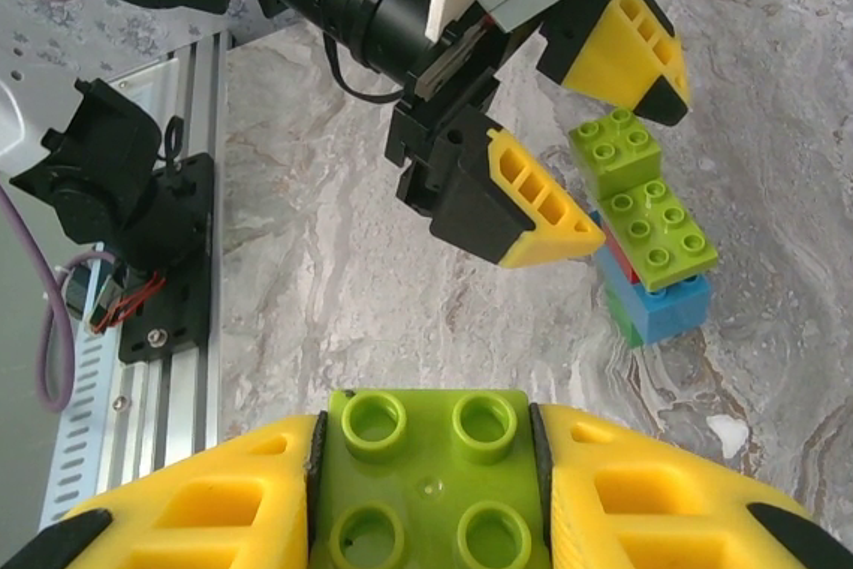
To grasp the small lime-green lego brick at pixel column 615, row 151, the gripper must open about 0.03 m.
